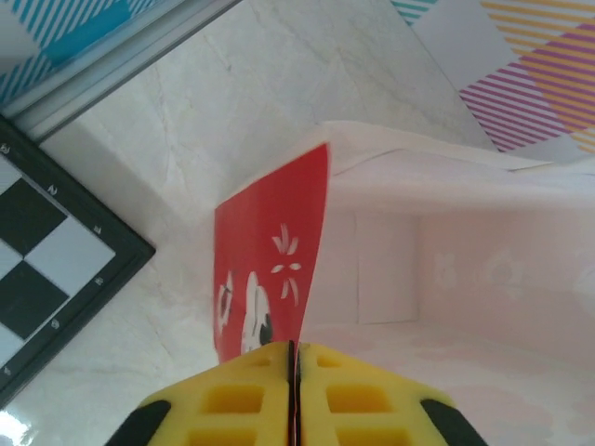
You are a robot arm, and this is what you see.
Let me know the depth of the chessboard at (46, 270).
[A] 49.5 centimetres
[B] 24.8 centimetres
Answer: B
nearer the camera? point (41, 372) or point (292, 356)
[A] point (292, 356)
[B] point (41, 372)
Answer: A
Does point (219, 41) lie beyond 10 centimetres of the camera?
[A] Yes
[B] No
Answer: A
distance from camera to point (74, 430)?
[A] 28.5 centimetres
[B] 58.8 centimetres
Answer: A
